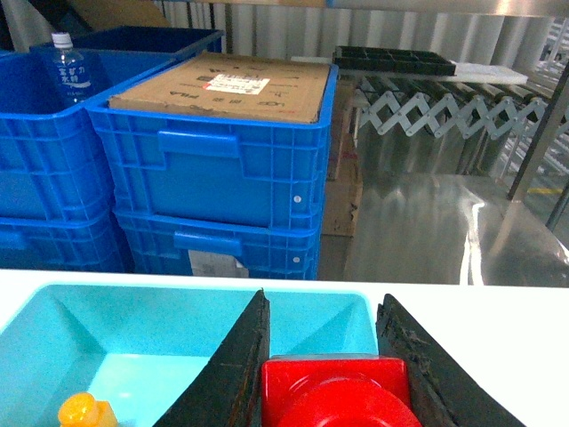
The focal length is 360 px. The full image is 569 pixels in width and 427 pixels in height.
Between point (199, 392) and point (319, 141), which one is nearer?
point (199, 392)

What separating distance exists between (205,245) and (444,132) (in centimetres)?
115.5

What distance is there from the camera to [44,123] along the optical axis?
42.9 centimetres

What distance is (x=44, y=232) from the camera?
0.522 metres

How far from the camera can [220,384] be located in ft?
0.218

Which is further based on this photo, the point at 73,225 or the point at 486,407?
the point at 73,225

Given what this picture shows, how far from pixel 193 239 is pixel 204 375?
0.479 m

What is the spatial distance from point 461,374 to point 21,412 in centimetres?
38.7

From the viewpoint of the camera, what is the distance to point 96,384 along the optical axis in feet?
1.190

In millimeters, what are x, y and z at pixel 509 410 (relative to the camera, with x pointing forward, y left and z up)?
(368, -228, -196)

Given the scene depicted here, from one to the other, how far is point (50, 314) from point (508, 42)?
7.072 ft

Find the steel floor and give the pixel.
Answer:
[427,221]

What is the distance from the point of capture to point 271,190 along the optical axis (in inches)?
18.98

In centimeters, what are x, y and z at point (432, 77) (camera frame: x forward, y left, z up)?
(136.9, -54.9, 55.7)

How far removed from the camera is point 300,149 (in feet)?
1.473

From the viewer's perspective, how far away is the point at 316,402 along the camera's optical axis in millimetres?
64

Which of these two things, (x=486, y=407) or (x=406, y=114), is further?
(x=406, y=114)

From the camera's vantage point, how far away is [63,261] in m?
0.550
